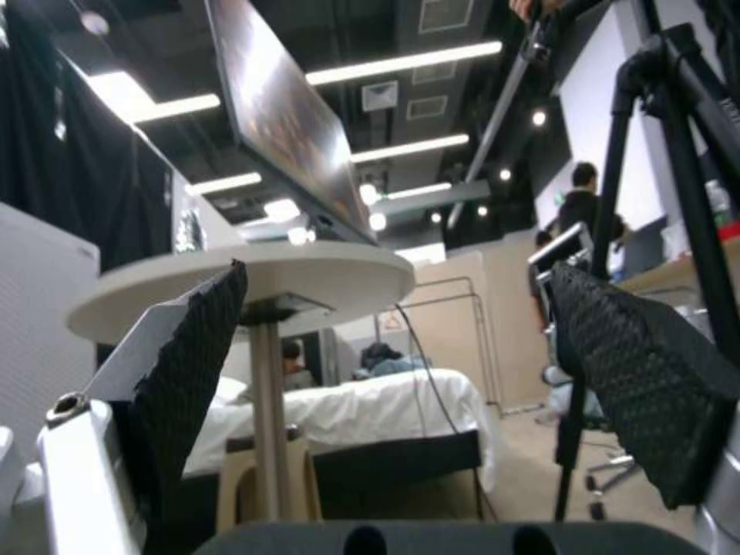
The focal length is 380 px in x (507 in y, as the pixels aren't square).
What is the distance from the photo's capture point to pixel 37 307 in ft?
3.473

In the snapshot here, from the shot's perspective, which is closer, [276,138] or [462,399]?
[276,138]

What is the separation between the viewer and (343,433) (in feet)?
5.973

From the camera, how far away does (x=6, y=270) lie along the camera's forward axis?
0.987 meters

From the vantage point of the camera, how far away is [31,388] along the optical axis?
1.011m

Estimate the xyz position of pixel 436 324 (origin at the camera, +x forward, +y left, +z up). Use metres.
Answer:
(5.049, -0.892, -0.532)

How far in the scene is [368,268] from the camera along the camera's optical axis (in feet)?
2.317

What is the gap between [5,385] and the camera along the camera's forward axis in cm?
94.3

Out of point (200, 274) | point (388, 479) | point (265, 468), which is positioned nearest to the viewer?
point (200, 274)

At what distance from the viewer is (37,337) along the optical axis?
3.434ft

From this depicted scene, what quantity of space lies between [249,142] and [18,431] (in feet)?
3.151

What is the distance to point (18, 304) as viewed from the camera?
1.006 meters

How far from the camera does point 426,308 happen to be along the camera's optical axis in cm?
512.6

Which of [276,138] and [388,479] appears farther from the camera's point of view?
[388,479]

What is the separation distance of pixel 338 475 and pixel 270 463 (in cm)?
103.5

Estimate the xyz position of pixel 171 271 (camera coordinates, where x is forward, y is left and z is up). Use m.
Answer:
(0.565, 0.304, 0.001)

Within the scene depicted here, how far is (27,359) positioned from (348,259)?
99.3cm

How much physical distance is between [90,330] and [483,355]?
474.1 centimetres

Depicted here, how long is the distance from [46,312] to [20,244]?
158mm

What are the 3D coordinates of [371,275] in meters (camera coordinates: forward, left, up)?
(0.750, -0.002, -0.004)

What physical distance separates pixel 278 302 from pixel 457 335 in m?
4.530

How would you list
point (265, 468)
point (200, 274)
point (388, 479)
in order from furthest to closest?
point (388, 479) → point (265, 468) → point (200, 274)
